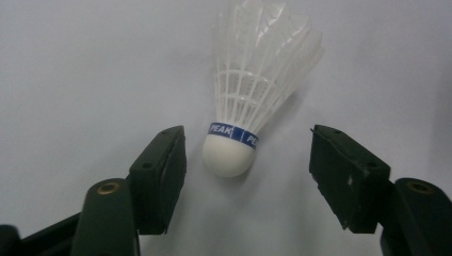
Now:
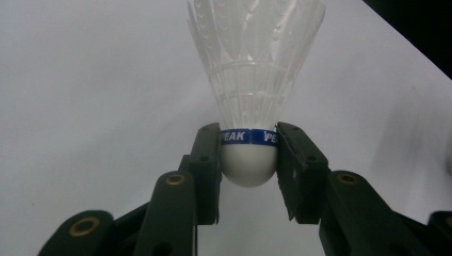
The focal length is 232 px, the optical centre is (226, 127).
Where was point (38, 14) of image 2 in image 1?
out of view
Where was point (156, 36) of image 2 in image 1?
[114, 47]
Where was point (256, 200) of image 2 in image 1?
[274, 241]
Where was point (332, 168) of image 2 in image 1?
hidden
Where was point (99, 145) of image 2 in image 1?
[43, 205]
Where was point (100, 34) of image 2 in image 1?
[42, 58]
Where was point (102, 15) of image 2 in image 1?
[44, 35]
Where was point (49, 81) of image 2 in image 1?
out of view
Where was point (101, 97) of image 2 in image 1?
[45, 138]
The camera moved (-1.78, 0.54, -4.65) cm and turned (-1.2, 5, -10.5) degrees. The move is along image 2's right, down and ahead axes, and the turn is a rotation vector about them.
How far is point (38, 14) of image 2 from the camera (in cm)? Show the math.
In image 1: out of view, so can't triangulate
Depth ≈ 16.3 cm
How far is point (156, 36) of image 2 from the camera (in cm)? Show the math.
In image 1: (114, 47)
Lens distortion: small
Corrected for the turn = (114, 47) rotated by (1.2, -5, 10.5) degrees = (105, 16)
Shift in x = 105 - 156 = -51 px
Pixels from centre = 105 - 226 = -121 px
Depth = (focal length · move right - pixels from centre · move ahead) / shift = (232 · (-1.78) - (-121) · (-4.65)) / (-51) = (-412.96 - 562.65) / (-51) = -975.61 / (-51) = 19.1 cm
